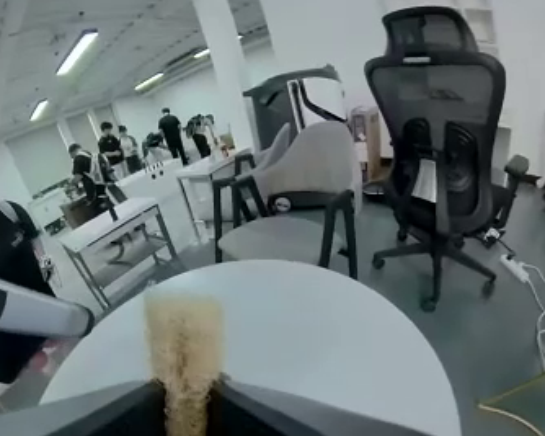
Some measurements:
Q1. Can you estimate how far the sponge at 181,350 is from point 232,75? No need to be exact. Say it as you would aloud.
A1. Two hundred sixty-eight centimetres

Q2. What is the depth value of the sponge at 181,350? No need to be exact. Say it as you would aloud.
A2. Eight centimetres

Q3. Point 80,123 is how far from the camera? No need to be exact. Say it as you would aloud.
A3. Four hundred thirty centimetres

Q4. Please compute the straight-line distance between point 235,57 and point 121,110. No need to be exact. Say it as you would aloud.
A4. Three hundred eighty-five centimetres

